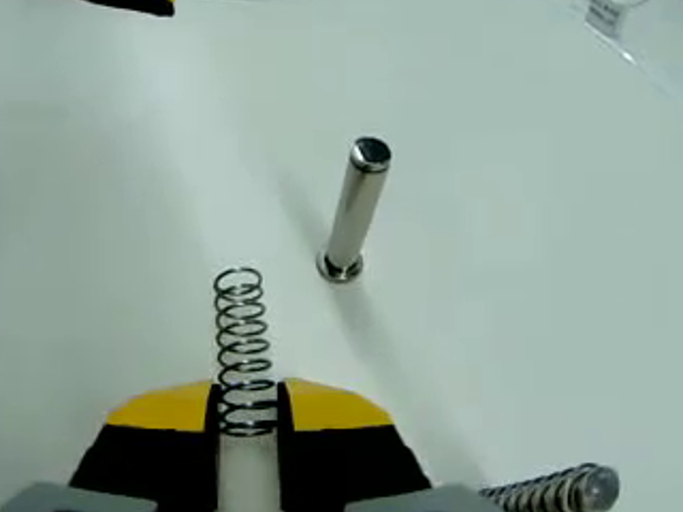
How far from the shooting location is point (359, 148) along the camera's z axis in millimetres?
122

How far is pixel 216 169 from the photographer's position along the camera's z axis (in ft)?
0.61

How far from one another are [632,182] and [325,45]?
0.21 metres

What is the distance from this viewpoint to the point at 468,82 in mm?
256

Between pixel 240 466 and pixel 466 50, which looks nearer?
pixel 240 466

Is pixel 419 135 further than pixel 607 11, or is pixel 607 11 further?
pixel 607 11

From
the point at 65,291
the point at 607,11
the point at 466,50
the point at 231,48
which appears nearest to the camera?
the point at 65,291

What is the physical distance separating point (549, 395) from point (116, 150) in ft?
0.69

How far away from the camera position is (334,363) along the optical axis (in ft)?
0.48

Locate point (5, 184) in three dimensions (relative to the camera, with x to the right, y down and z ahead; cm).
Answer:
(-15.1, -2.7, 16.1)

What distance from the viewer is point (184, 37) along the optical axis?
0.803 feet

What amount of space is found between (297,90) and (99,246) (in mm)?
132

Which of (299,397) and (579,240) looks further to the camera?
(579,240)

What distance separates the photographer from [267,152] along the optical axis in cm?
19.7

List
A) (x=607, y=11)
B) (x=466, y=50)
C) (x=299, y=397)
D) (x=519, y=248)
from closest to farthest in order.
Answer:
(x=299, y=397) → (x=519, y=248) → (x=466, y=50) → (x=607, y=11)

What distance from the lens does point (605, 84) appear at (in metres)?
0.29

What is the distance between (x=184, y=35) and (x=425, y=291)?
0.21m

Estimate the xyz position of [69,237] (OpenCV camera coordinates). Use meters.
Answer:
(-0.106, -0.004, 0.154)

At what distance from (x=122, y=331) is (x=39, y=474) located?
0.193 ft

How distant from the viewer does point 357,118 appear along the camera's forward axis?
0.717 ft

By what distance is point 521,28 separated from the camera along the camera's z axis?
12.61 inches

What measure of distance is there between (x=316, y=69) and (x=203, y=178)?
4.08 inches

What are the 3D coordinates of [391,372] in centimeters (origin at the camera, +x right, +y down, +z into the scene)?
(1.8, 3.9, 14.9)
